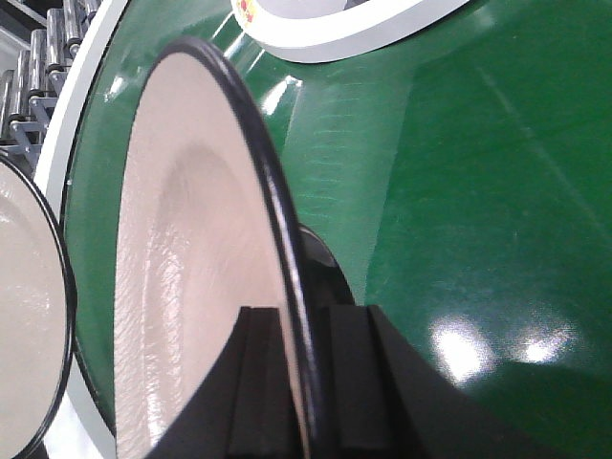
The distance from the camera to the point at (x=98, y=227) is 0.778m.
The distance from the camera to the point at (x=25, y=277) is 0.326m.
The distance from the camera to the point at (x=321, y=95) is 0.556m.
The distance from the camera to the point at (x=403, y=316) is 0.376m.
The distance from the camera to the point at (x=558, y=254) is 0.323m.
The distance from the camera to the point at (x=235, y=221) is 0.166m.
